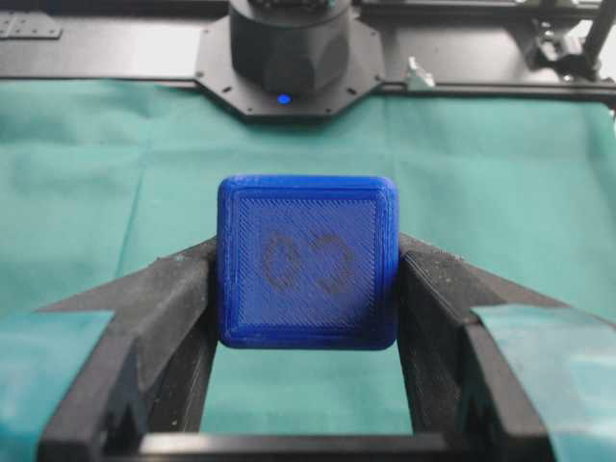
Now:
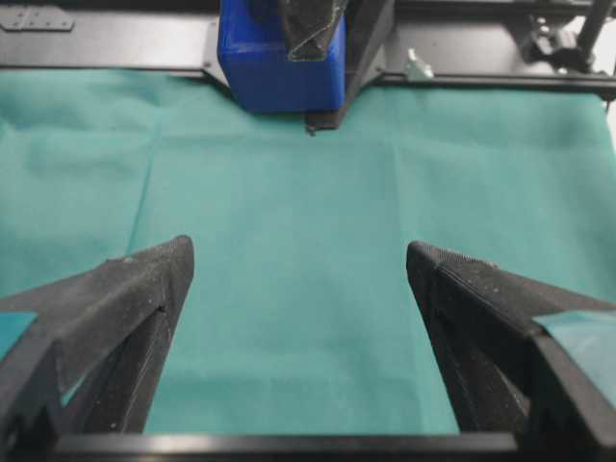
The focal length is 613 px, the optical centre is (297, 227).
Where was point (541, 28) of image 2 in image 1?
[546, 33]
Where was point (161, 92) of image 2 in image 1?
[151, 104]
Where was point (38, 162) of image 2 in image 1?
[23, 179]
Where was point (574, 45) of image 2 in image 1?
[580, 51]
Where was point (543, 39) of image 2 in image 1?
[548, 45]
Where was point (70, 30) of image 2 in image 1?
[58, 38]
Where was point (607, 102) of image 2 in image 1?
[613, 111]
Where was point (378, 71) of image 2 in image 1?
[378, 80]
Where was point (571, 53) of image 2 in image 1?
[577, 59]
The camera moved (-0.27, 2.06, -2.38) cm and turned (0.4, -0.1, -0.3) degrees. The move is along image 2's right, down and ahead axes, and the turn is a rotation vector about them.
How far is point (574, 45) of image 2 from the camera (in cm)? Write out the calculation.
Match in image 1: (580, 51)
Lens distortion: small
Corrected for the turn = (580, 51) rotated by (-0.4, 0.1, 0.3) degrees = (582, 57)
Parallax in y = 57 − 45 = 12 px
Pixels from centre = 57 − 227 = -170 px
Depth = (focal length × move down − pixels from centre × move ahead) / parallax = (613 × 2.06 − (-170) × (-2.38)) / 12 = (1262.78 − 404.6) / 12 = 858.18 / 12 = 71.5 cm
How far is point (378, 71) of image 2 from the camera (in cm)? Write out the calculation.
Match in image 1: (378, 80)
Lens distortion: small
Corrected for the turn = (378, 80) rotated by (-0.4, 0.1, 0.3) degrees = (380, 85)
Parallax in y = 85 − 71 = 14 px
Pixels from centre = 85 − 227 = -142 px
Depth = (focal length × move down − pixels from centre × move ahead) / parallax = (613 × 2.06 − (-142) × (-2.38)) / 14 = (1262.78 − 337.96) / 14 = 924.82 / 14 = 66.1 cm
